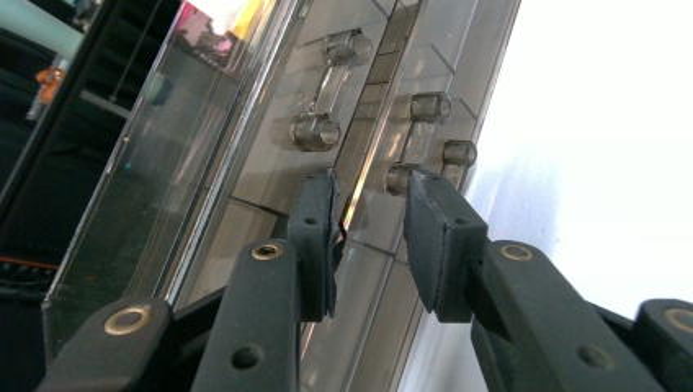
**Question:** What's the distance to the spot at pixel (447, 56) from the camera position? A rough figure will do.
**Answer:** roughly 134 millimeters

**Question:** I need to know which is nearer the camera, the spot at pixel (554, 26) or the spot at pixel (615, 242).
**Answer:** the spot at pixel (615, 242)

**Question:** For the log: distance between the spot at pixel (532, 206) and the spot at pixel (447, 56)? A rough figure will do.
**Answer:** roughly 66 millimeters

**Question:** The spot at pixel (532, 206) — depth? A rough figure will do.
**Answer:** roughly 135 millimeters

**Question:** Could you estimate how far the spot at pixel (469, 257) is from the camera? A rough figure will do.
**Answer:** roughly 75 millimeters

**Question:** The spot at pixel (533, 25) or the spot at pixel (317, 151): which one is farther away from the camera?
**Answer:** the spot at pixel (533, 25)

